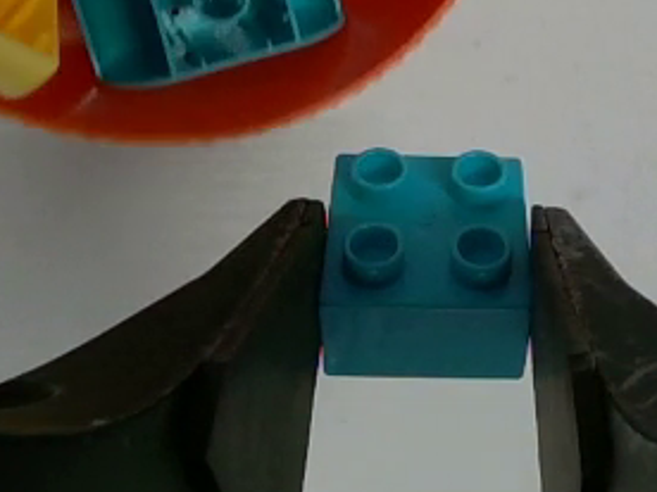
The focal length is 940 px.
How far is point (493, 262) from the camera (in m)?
0.13
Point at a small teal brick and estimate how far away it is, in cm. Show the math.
Pixel: (424, 269)
Edges: (426, 158), (426, 376)
Size in pixels = 376 - 158 = 218 px
Physical size ≈ 3.4 cm
Distance = focal length * physical size / size in pixels = 940 * 3.4 / 218 = 14.7 cm
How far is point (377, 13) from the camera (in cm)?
22.7
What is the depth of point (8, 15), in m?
0.16
